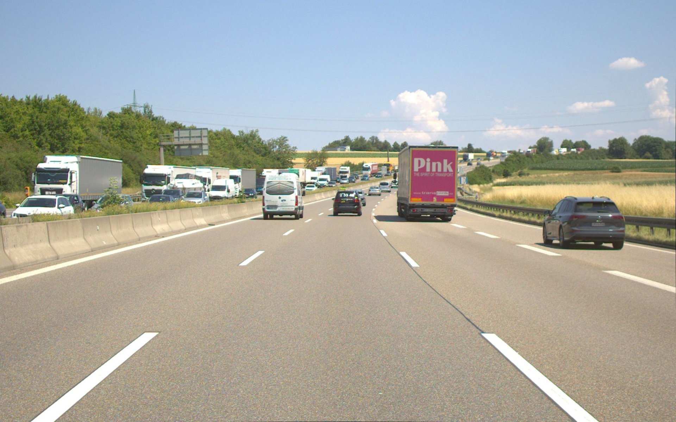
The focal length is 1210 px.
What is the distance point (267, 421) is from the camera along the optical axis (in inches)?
314

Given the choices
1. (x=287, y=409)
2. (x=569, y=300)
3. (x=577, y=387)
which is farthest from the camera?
(x=569, y=300)

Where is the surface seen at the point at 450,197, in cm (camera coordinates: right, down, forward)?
(593, -50, 6207)

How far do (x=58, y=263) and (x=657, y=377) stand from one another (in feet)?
52.7

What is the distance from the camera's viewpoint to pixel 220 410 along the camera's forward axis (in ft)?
27.6

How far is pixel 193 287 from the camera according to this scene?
61.0ft

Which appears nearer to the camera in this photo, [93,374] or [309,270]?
[93,374]

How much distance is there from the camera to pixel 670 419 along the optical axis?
8.31 metres

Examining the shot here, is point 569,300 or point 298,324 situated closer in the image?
point 298,324

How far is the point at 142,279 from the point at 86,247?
27.6ft

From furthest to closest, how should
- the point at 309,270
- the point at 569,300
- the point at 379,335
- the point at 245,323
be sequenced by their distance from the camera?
the point at 309,270 > the point at 569,300 > the point at 245,323 > the point at 379,335

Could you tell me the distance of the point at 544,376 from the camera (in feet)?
32.9

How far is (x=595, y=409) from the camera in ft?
27.9

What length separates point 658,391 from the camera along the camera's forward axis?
9.36 meters

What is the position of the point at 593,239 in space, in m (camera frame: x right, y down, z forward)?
(6.86, 0.86, 32.06)

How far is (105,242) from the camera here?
30.3 m

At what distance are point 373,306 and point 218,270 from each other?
7144 mm

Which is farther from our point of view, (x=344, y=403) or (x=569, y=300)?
(x=569, y=300)

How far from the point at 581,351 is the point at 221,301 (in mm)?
6213

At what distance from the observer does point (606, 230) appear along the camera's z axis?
3183cm

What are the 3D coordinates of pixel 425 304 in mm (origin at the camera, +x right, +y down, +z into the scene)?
(1210, 1313, 16351)

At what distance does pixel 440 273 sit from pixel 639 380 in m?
12.6

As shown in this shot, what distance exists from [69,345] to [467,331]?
4.29 metres
